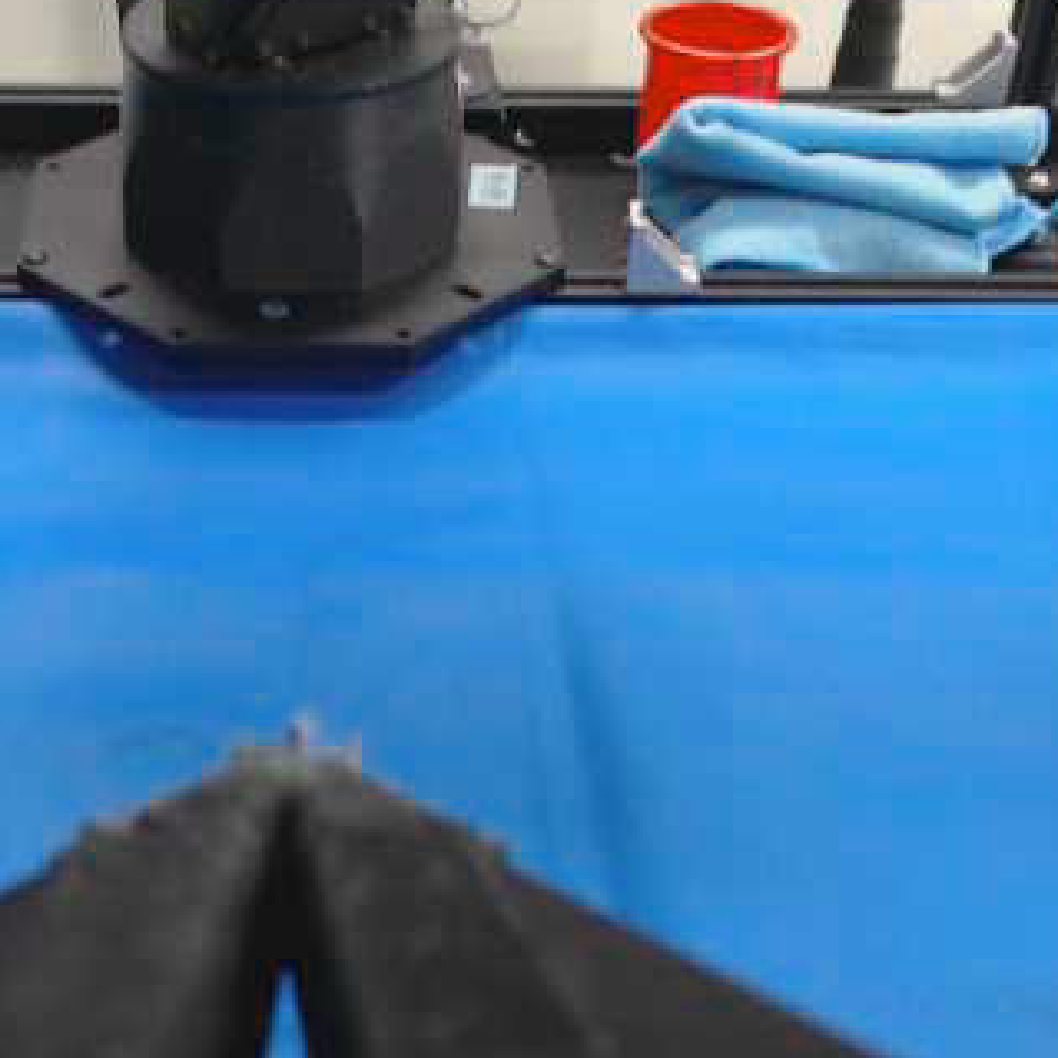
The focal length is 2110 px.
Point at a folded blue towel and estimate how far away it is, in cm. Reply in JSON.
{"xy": [840, 184], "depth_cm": 85.5}
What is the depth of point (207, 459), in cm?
72.7
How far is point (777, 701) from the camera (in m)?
0.62
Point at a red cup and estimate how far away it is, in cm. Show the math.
Pixel: (714, 61)
Opposite edges: (645, 72), (784, 72)
Size in the image = 784 - 645 = 139 px
True size ~ 6.0 cm
Depth = focal length * true size / size in the image = 2110 * 6.0 / 139 = 91.1 cm
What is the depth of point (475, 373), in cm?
77.6
